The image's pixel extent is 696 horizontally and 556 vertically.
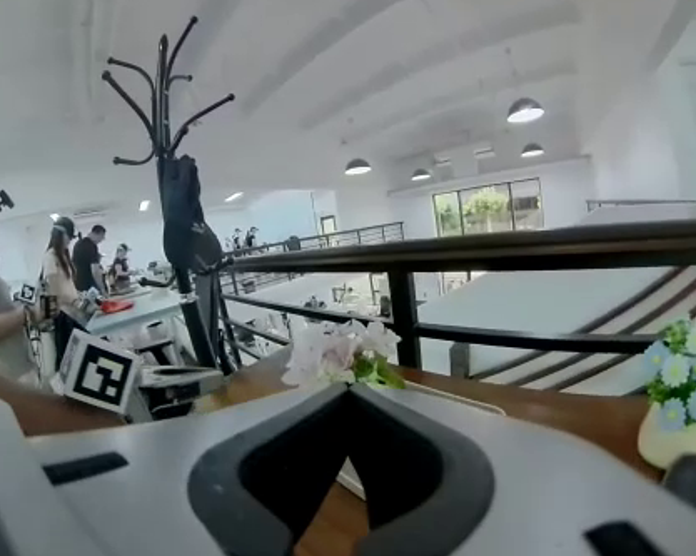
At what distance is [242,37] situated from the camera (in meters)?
2.151

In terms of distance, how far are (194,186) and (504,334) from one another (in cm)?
80.4

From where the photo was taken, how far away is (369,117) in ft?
14.319

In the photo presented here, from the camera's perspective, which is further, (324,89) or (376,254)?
(324,89)

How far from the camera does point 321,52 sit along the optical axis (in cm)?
271.6

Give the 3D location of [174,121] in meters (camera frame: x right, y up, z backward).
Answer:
(-2.821, 2.499, -3.139)

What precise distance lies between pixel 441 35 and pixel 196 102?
366.7 centimetres

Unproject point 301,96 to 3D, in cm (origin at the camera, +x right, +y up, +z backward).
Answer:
(-79.9, 307.9, -362.0)

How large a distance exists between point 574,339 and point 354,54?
410.3 cm

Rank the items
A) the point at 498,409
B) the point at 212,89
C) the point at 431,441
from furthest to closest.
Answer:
the point at 212,89, the point at 498,409, the point at 431,441

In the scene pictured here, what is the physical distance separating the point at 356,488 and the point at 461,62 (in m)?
4.573

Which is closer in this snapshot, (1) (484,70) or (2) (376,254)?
(2) (376,254)

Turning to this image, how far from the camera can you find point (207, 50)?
2149 millimetres

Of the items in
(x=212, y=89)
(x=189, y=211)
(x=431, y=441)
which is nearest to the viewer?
(x=431, y=441)

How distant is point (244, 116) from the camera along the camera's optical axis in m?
3.772

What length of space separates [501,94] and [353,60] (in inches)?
103.44

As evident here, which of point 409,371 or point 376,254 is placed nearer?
point 409,371

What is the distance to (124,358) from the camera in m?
0.206

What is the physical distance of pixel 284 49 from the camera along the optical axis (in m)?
2.552

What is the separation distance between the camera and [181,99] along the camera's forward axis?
2.774m

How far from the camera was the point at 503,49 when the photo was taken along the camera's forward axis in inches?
92.51

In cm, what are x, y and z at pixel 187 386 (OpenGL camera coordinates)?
(-18.8, -13.0, -25.7)

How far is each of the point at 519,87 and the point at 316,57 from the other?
333.1cm
